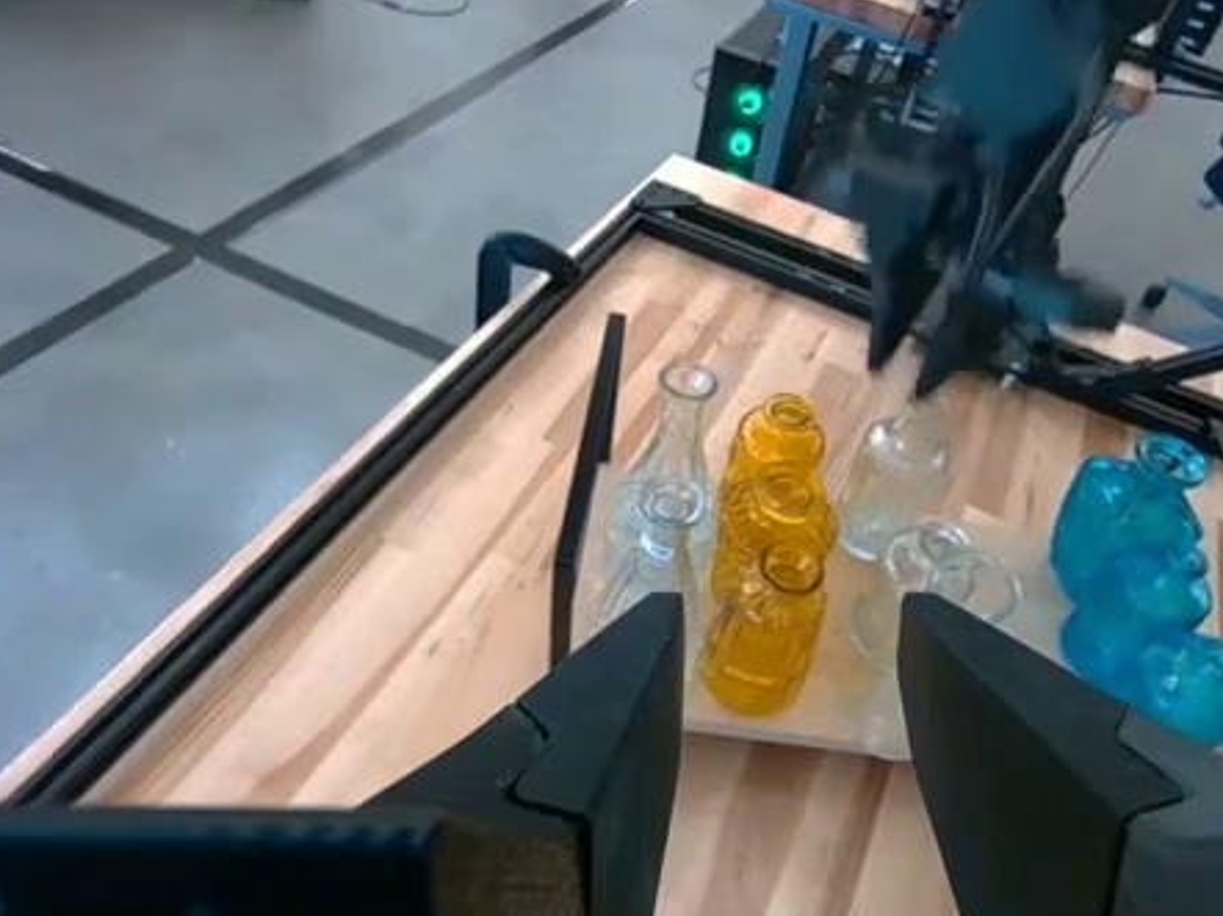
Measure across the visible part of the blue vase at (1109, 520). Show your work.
True span ≈ 11.7 cm
Opposite edges: (1052, 550), (1207, 470)
Apparent span = √((1207 − 1052)² + (550 − 470)²) = 174 px
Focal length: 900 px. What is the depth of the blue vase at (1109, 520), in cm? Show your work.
Distance = focal length × true span ÷ apparent span = 900 × 11.7 ÷ 174 = 60.5 cm
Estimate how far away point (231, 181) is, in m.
2.341
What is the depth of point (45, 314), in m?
1.894
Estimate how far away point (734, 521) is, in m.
0.540
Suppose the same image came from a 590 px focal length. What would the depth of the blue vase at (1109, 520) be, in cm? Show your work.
Distance = focal length × true span ÷ apparent span = 590 × 11.7 ÷ 174 = 39.7 cm
